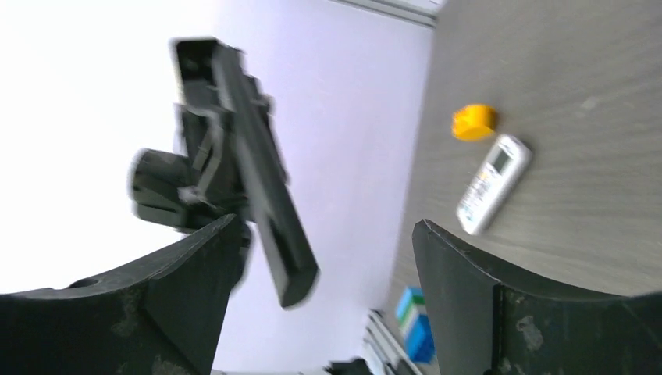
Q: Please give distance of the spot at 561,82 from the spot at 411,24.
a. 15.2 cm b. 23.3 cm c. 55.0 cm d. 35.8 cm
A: c
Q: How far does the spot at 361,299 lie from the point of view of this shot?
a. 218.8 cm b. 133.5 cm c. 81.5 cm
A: c
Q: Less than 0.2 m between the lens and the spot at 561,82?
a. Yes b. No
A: b
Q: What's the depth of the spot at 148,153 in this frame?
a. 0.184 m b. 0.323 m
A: b
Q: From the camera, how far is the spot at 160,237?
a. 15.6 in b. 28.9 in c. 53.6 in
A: b
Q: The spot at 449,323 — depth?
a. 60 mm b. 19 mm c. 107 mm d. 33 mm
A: c
